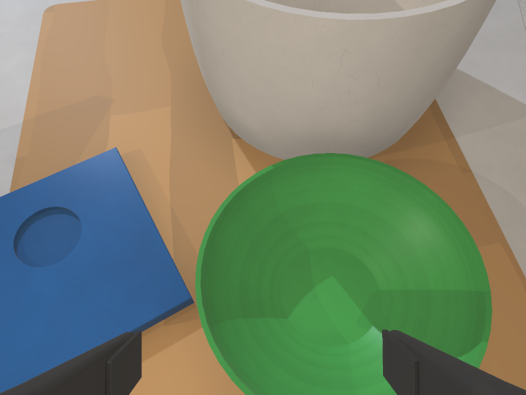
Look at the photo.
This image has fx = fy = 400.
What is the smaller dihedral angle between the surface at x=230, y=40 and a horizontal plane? around 89 deg
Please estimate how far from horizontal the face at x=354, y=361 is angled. around 34 deg
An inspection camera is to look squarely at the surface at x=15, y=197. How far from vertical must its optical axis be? around 0 deg
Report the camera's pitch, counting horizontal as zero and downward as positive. around 60 deg
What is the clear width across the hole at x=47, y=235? around 0.042m
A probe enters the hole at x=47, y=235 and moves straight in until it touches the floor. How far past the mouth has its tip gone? around 0.003m
